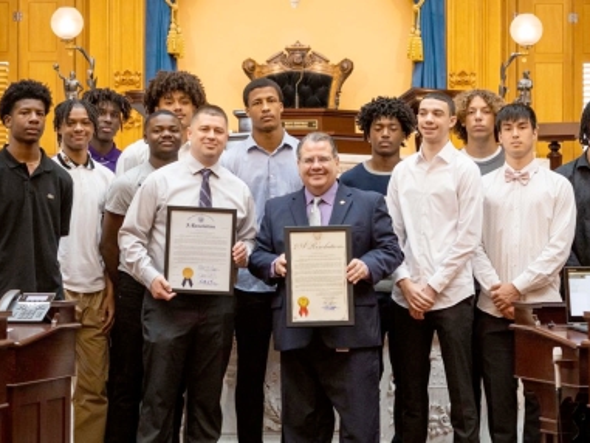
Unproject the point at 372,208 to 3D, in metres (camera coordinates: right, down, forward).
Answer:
(0.35, -0.06, 5.58)

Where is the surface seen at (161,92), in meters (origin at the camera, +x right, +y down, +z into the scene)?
(-0.73, -0.71, 6.80)

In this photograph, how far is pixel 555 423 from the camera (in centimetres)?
509

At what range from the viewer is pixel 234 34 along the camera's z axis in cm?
1411

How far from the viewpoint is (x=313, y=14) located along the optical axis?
1412 cm

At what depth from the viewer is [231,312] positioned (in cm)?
558

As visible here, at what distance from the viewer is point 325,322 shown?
5268 mm

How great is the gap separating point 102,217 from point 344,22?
831 centimetres

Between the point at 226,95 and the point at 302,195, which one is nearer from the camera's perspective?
the point at 302,195

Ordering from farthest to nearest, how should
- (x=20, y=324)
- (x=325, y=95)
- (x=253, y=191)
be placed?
(x=325, y=95)
(x=253, y=191)
(x=20, y=324)

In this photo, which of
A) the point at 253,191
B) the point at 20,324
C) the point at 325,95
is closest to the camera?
the point at 20,324

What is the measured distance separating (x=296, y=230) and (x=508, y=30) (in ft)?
30.1

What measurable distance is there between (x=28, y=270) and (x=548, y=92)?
30.2ft

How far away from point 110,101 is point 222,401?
199 cm

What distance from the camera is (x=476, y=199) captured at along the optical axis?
591cm

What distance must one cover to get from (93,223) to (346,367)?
1709mm

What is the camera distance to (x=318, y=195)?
223 inches

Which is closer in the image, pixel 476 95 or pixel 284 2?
pixel 476 95

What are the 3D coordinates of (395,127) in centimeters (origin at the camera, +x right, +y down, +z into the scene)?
(51, -48, 630)

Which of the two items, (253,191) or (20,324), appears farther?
(253,191)

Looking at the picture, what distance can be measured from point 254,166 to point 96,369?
1.28 m

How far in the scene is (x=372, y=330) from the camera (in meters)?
5.41

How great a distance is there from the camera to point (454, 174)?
19.5 ft
